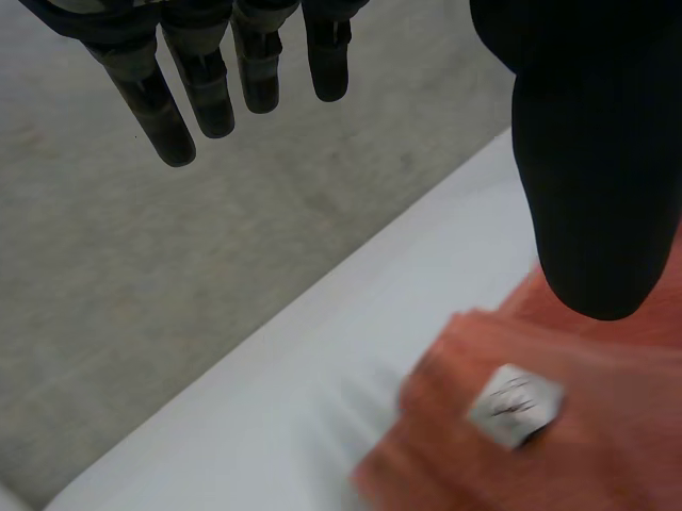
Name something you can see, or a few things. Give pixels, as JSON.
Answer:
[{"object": "towel", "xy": [575, 427]}]

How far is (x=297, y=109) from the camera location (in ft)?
2.229

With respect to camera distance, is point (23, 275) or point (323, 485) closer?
point (323, 485)

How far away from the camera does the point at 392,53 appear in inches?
28.84

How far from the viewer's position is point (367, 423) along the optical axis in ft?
1.016

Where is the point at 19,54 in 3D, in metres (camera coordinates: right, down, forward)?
(-0.422, -0.268, 0.544)

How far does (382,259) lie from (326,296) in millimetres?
96

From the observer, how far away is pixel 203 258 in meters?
0.642

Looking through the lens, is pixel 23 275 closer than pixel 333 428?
No

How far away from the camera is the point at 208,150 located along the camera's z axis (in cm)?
63.5

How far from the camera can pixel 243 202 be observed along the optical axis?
659 millimetres

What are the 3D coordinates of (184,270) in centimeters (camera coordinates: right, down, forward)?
(-23.9, 1.8, 63.5)

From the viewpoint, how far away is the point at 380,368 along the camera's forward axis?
357 mm

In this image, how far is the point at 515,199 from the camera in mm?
488

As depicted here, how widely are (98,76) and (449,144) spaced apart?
581 millimetres

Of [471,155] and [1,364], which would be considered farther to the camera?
[471,155]

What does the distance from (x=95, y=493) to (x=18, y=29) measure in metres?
0.598

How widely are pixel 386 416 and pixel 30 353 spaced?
533 mm
